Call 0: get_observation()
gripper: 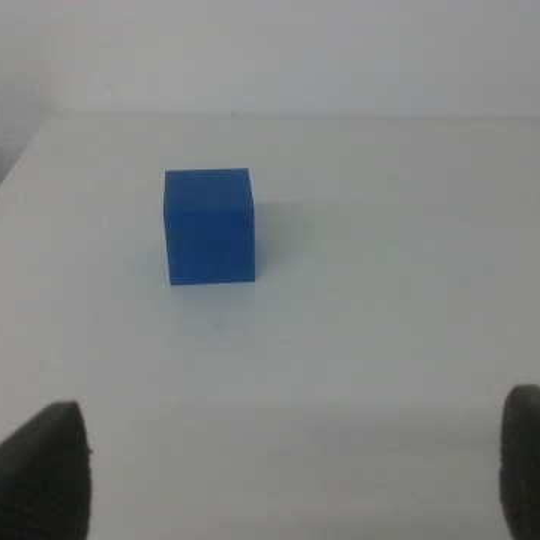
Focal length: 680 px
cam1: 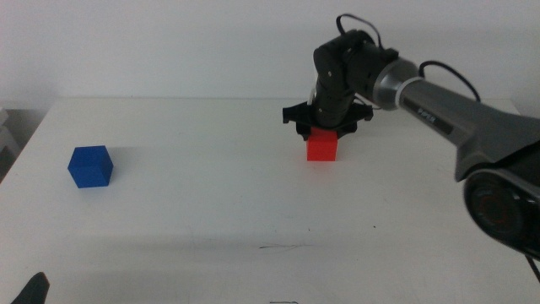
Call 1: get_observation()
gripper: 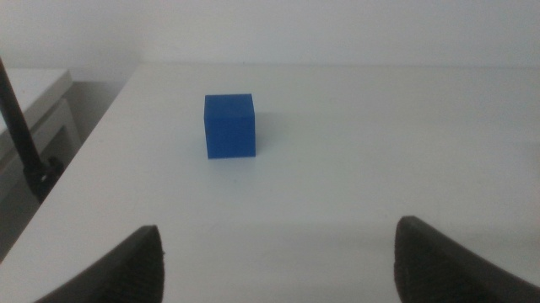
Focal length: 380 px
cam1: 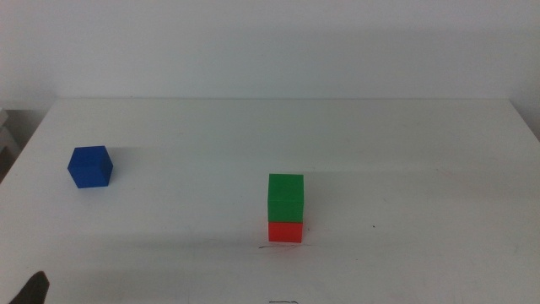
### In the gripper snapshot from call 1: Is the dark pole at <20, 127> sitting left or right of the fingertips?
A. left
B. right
A.

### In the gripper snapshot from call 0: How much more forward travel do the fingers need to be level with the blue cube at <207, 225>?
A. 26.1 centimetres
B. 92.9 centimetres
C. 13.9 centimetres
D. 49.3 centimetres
A.

